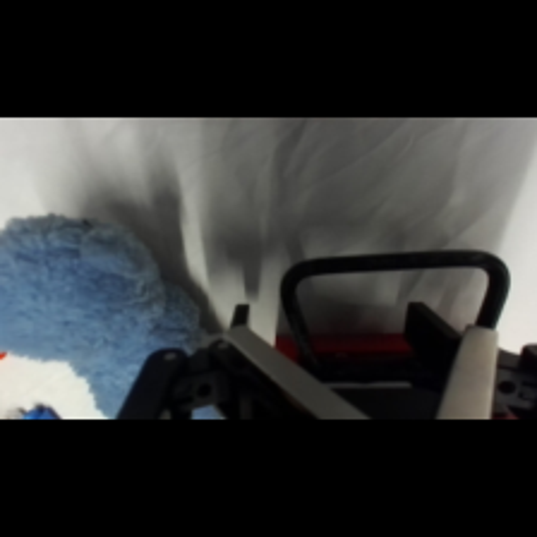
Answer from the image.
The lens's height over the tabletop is 0.15m.
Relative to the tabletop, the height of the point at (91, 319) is 0.06m.
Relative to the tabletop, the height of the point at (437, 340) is 0.05m.
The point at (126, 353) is 0.05m above the tabletop.
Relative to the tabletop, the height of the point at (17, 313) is 0.07m.
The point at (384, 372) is 0.04m above the tabletop.
